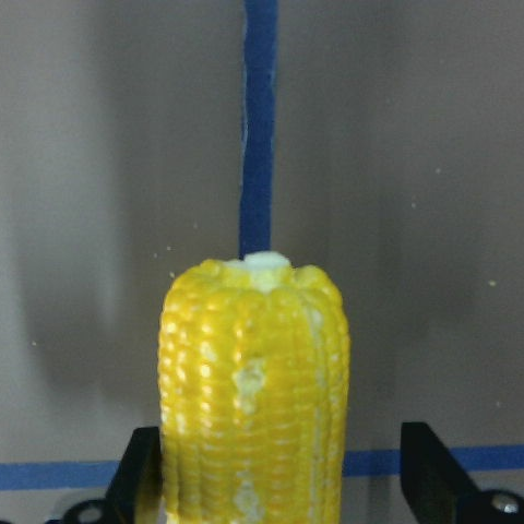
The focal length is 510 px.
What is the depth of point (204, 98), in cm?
15.2
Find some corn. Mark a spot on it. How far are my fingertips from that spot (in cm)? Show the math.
Where the fingertips would meet: at (279, 445), depth ≈ 16.0 cm
Corn: at (254, 343), depth ≈ 11.7 cm
Ahead = object depth − fingertip depth = 11.7 − 16.0 = -4.3 cm
Right of the fingertips ≈ -0.9 cm
Down from the fingertips ≈ -3.9 cm
Straight-line distance = √(ahead² + right² + down²) = √((-4.3)² + (-0.9)² + (-3.9)²) = 5.9 cm
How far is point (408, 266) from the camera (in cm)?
16.8
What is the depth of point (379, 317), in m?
0.171
